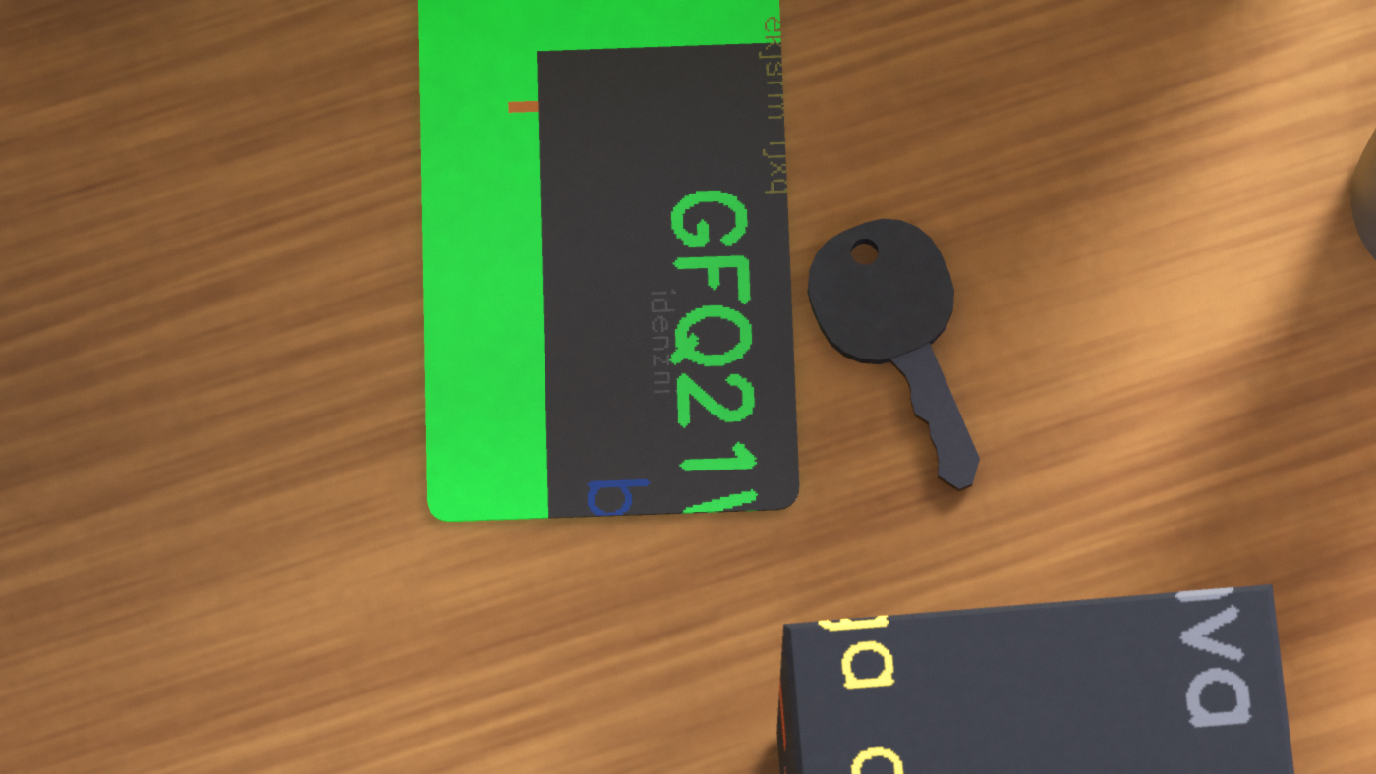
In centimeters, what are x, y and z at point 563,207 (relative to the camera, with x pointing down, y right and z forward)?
(-2.6, -1.8, 56.4)

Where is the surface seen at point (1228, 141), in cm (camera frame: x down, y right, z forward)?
(-3.6, 8.0, 56.5)

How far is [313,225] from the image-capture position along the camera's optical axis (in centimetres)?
56.4

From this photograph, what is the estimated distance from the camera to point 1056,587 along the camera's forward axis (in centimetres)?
55.0

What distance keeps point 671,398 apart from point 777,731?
0.05 meters

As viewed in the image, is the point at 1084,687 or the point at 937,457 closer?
the point at 1084,687

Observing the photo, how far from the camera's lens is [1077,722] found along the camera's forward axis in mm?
455

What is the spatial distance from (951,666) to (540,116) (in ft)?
0.47

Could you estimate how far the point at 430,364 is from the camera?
0.56m

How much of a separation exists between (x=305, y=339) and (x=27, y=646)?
2.36 inches

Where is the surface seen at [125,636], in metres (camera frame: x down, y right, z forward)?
(0.036, -0.081, 0.550)

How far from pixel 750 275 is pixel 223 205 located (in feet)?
0.26

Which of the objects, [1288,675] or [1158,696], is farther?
[1288,675]

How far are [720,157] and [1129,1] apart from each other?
2.59 inches

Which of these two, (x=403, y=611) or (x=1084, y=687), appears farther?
(x=403, y=611)

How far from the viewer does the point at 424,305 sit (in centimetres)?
56.0

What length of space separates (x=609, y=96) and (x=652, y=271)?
28mm

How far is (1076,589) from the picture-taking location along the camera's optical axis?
1.804ft

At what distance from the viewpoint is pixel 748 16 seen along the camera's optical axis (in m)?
0.57

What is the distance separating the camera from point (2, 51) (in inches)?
22.49

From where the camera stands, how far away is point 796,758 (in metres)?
0.46
